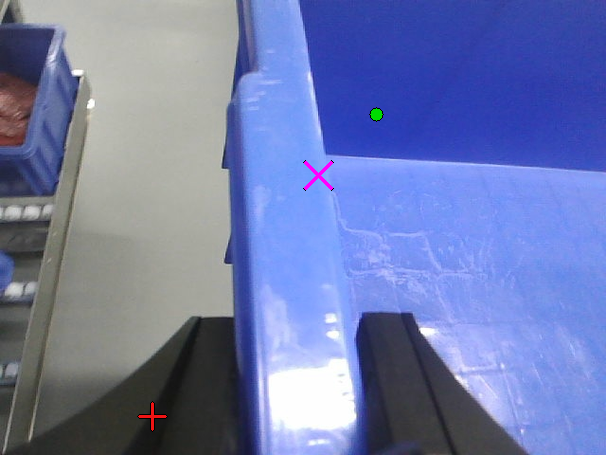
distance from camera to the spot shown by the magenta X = 4.4 in
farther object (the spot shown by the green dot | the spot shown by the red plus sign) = The spot shown by the green dot
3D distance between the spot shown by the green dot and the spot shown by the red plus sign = 9.5 in
